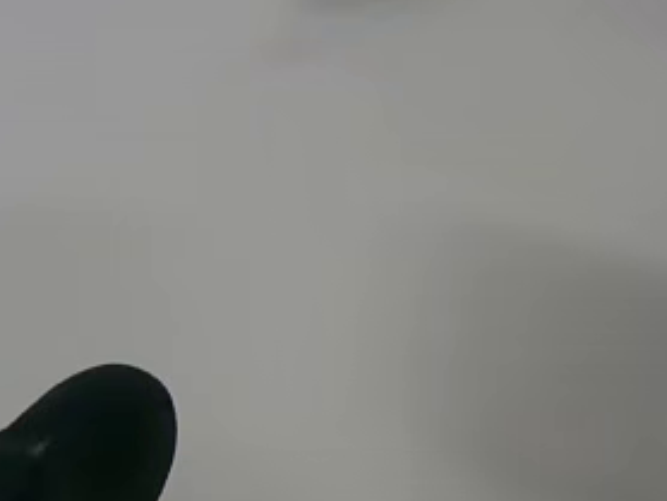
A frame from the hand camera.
Question: Tell me how far into the scene point (418,34) sits, measured from the camera. (Unit: inches)
Answer: 8.3 in

Question: Depth to point (145,495), please. (Unit: inches)
Answer: 3.8 in

Question: Estimate depth: point (351,17). (Unit: inches)
Answer: 8.8 in

Question: camera to point (125,473) distance pls
(Unit: inches)
Answer: 3.6 in

